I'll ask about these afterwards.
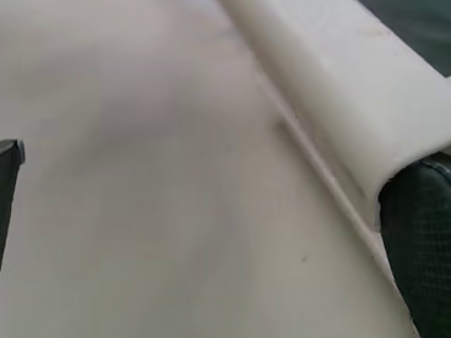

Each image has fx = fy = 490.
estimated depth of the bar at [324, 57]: 97 millimetres
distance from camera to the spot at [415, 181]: 80 millimetres
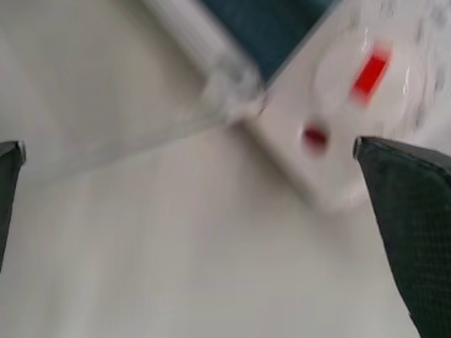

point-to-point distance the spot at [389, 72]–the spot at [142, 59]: 134 millimetres
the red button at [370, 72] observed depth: 210 millimetres
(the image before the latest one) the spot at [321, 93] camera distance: 95 millimetres
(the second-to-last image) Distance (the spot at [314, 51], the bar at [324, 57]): 3 millimetres
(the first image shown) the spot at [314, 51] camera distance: 99 millimetres
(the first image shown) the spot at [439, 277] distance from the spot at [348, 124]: 29 millimetres
